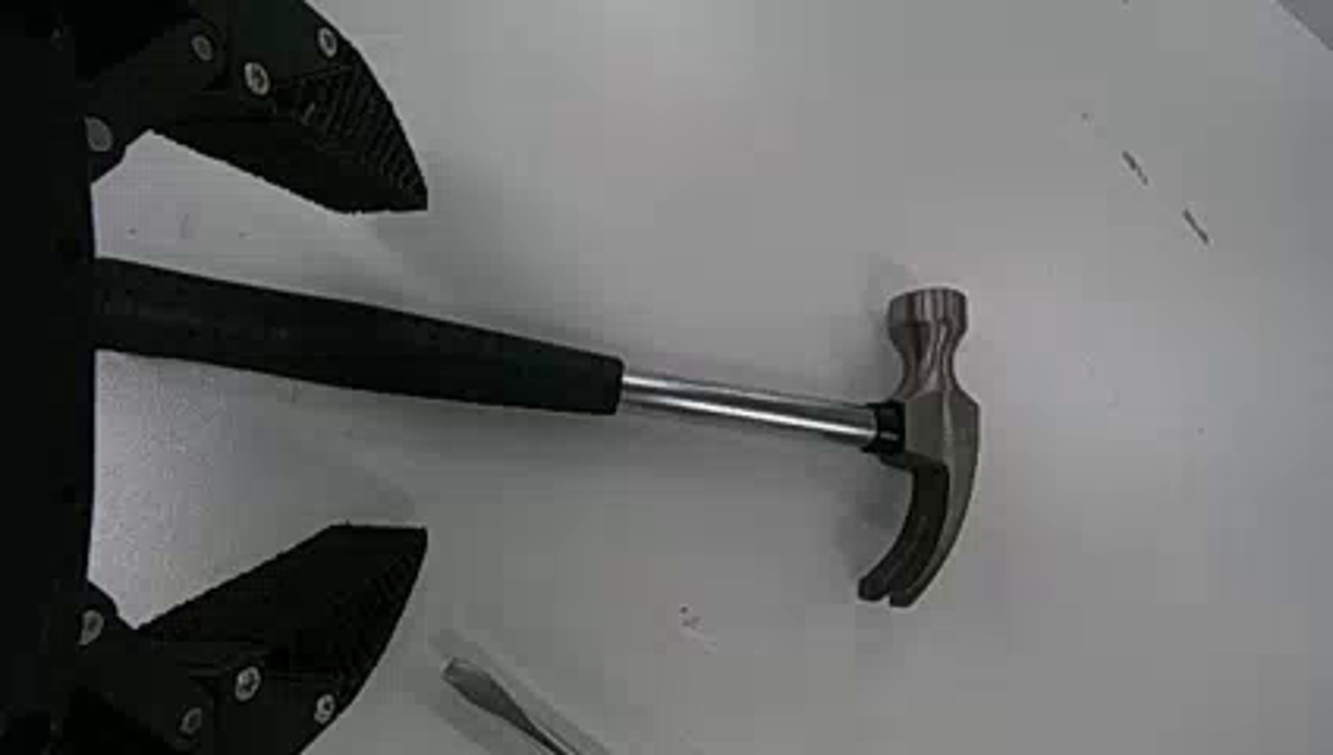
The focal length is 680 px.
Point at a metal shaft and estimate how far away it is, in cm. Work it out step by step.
Location: (658, 394)
Endpoints: (622, 386), (880, 429)
Size in the image = √((880 − 622)² + (429 − 386)²) = 262 px
True size ≈ 7.8 cm
Depth = focal length × true size / size in the image = 680 × 7.8 / 262 = 20.2 cm
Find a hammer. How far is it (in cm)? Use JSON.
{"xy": [331, 341], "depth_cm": 17.0}
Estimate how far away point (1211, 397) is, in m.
0.266
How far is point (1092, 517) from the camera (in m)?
0.241
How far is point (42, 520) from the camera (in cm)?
9.5
